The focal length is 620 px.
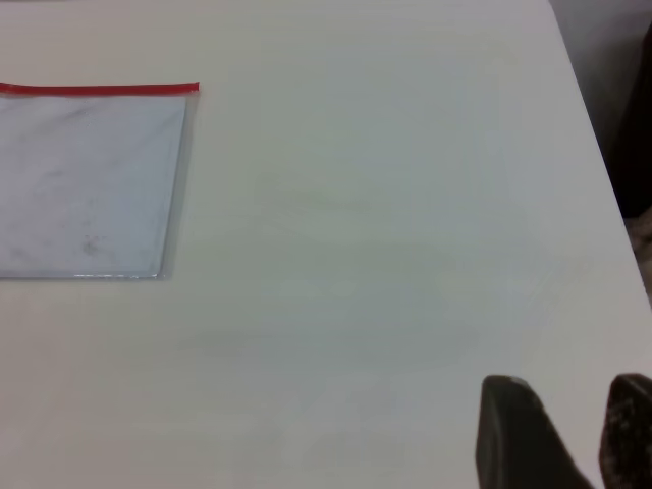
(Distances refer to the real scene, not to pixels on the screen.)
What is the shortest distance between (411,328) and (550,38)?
0.398 m

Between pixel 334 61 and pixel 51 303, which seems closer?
pixel 51 303

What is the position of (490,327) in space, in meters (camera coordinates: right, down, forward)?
(0.140, 0.064, 0.512)

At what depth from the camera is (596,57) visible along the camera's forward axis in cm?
105.3

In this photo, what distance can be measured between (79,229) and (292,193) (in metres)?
0.196

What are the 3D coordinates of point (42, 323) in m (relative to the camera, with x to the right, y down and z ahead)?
(-0.230, 0.061, 0.518)

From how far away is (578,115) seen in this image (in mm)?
634

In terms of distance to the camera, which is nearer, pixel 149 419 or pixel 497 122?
pixel 149 419

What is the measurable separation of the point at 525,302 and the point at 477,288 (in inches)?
1.58

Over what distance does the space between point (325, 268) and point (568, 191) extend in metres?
0.242

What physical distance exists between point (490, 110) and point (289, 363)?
33.9cm

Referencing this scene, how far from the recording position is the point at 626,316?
515mm

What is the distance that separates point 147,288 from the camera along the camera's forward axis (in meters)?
0.534

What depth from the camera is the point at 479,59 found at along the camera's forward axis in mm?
680

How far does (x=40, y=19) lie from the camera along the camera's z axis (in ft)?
2.372

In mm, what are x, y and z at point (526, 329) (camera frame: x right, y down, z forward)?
(168, 65, 510)

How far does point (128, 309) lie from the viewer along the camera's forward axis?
0.524 meters

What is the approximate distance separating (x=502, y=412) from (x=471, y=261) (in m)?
0.450

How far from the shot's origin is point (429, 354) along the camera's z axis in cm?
50.0

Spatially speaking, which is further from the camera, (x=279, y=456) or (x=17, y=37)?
(x=17, y=37)

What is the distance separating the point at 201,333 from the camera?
0.512 meters
